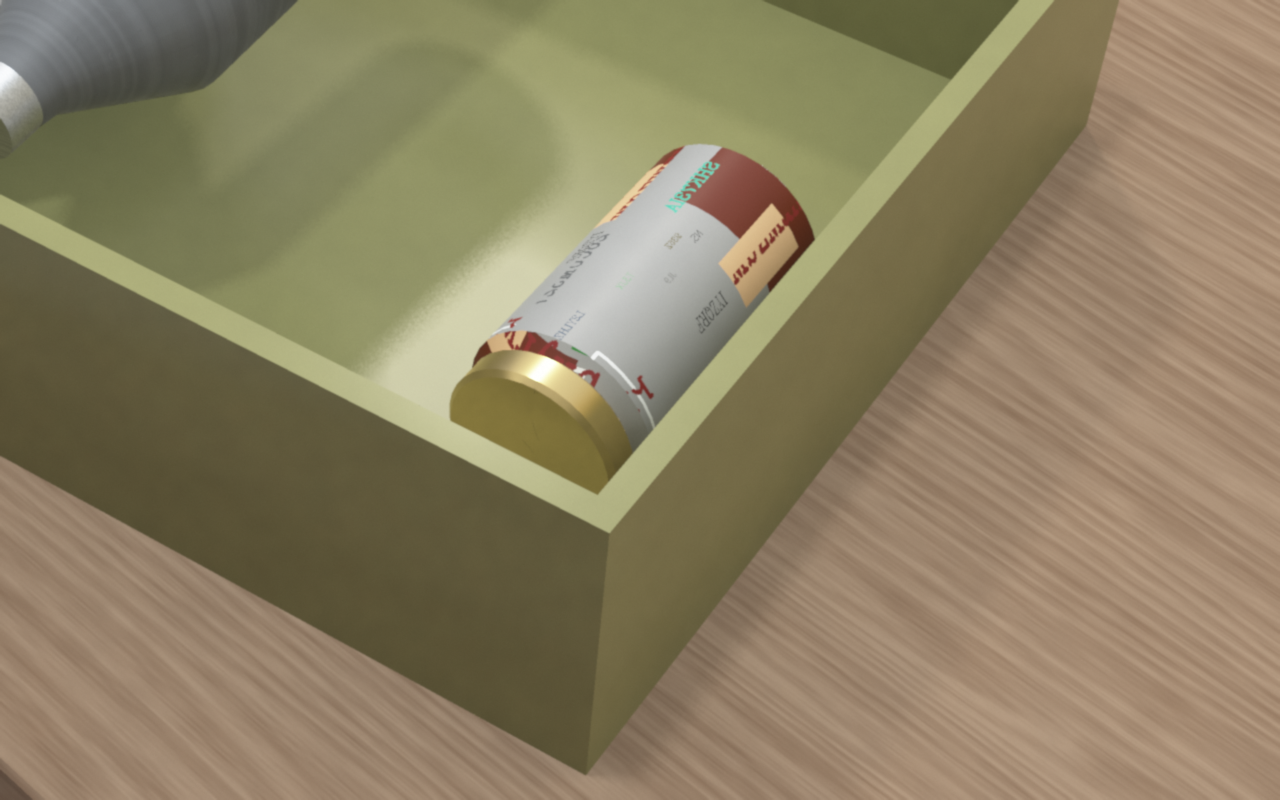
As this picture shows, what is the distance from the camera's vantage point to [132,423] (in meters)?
0.817

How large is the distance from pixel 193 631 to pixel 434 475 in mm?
135

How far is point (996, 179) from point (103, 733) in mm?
392

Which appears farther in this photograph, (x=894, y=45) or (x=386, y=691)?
(x=894, y=45)

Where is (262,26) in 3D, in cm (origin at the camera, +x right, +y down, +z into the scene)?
(-13.3, -13.2, 87.8)

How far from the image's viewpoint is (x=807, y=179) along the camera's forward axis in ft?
3.306

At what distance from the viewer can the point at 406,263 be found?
0.956 meters

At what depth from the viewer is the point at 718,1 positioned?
1.085 meters

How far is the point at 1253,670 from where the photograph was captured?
85.2cm

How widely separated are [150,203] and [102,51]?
143 mm

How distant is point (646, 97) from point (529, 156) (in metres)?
0.063

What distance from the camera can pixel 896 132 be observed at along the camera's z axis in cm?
103.2

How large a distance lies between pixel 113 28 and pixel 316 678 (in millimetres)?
227

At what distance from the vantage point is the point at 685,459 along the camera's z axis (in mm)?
749

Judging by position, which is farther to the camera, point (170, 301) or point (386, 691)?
point (386, 691)

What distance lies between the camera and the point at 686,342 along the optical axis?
2.792 feet

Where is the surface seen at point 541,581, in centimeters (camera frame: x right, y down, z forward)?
(-3.0, 5.5, 74.8)

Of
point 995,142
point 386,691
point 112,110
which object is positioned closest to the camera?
point 386,691

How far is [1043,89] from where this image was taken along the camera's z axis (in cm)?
95.3

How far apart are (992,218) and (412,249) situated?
226mm

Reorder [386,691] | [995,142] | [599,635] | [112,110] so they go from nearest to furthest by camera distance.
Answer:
[599,635], [386,691], [995,142], [112,110]

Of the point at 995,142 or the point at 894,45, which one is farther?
the point at 894,45

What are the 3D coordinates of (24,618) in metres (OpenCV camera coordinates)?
(-0.205, 0.073, 0.829)
